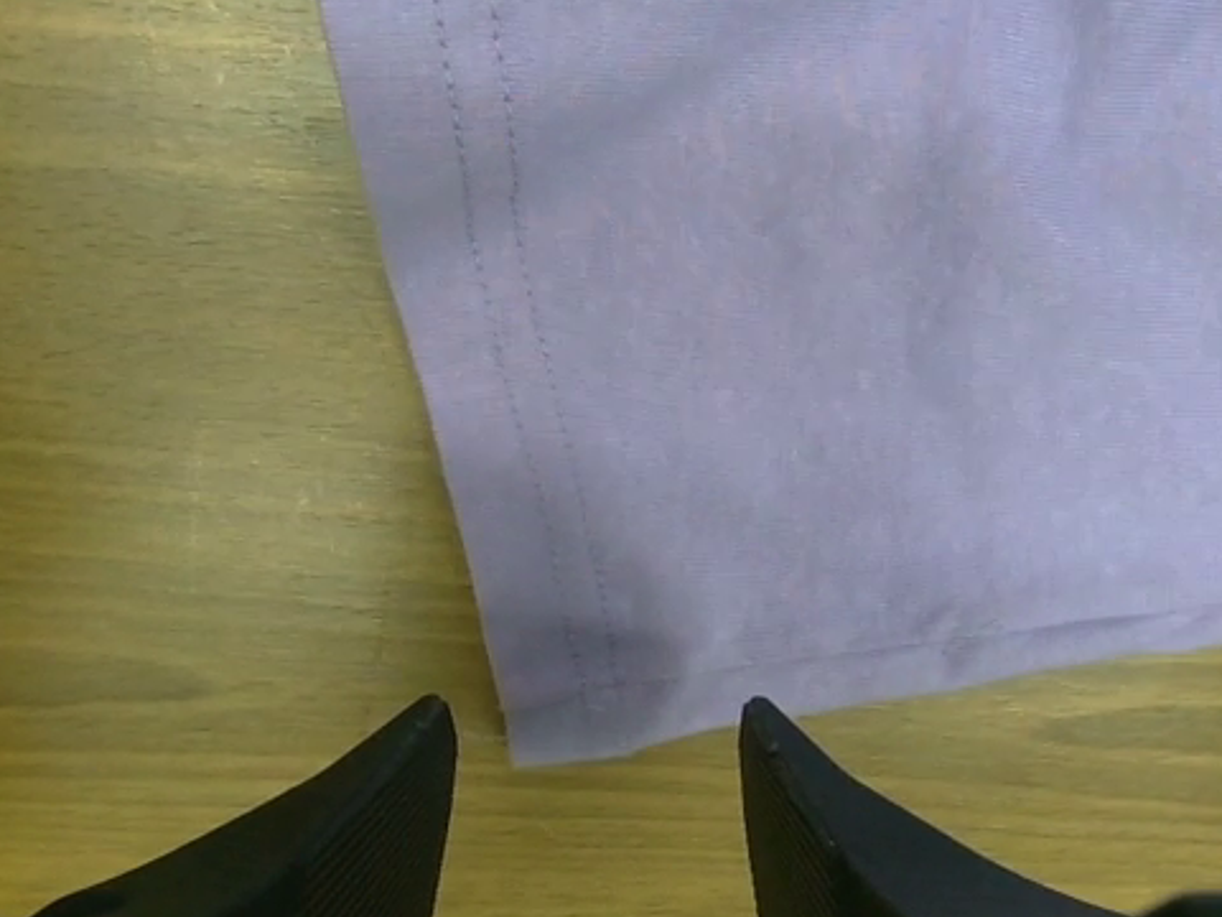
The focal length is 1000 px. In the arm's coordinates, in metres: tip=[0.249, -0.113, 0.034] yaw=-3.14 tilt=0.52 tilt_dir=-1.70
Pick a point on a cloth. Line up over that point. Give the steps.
Cloth: pixel (894, 334)
Going straight down, the gripper lands at: (585, 659)
Error right in the picture ~ 0.048 m
Error up in the picture ~ 0.053 m
Picture right, in the arm's axes = (cos(yaw), sin(yaw)) = (cos(-3.14), sin(-3.14)) = (-1.000, -0.002)
Picture up, in the arm's axes = (-sin(yaw), cos(yaw)) = (0.002, -1.000)
Move = error right * picture right + error up * picture up = 0.048 * (-1.000, -0.002) + 0.053 * (0.002, -1.000) = (-0.048, -0.053) m
Target = tip + move = (0.249, -0.113) + (-0.048, -0.053) = (0.201, -0.166) m
Length of the move = sqrt((-0.048)**2 + (-0.053)**2) = 0.072 m
Lined up to begin with (within 0.02 m)? 0.072 >= 0.02, so no
